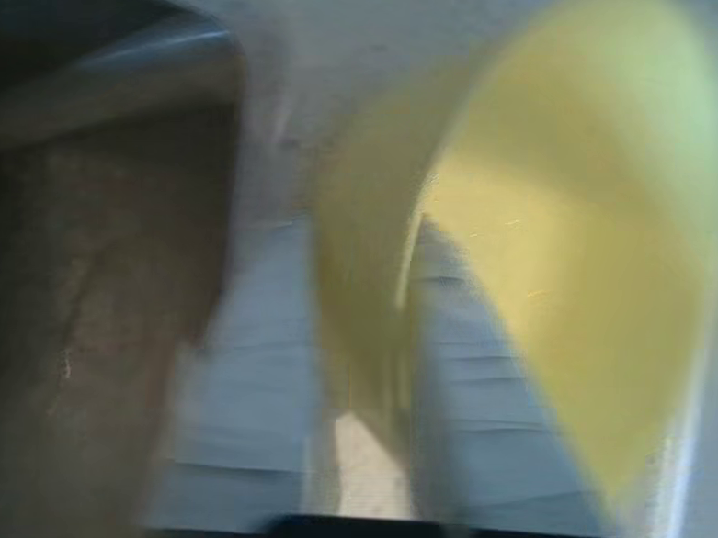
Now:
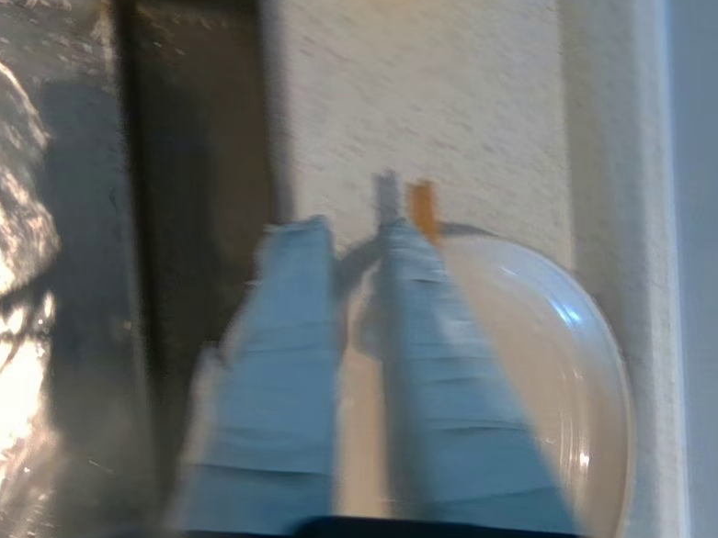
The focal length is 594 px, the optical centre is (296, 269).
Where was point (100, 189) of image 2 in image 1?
out of view
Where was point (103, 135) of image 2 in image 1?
out of view
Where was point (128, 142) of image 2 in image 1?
out of view
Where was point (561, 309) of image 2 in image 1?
out of view
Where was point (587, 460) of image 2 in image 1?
out of view
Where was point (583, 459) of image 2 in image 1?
out of view
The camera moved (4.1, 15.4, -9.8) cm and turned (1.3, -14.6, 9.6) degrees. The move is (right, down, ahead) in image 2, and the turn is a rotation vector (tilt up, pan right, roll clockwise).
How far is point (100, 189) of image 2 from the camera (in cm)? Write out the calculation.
Match in image 1: out of view, so can't triangulate
Depth: about 41.8 cm
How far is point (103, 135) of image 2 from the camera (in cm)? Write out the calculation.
Match in image 1: out of view, so can't triangulate
Depth: about 41.9 cm
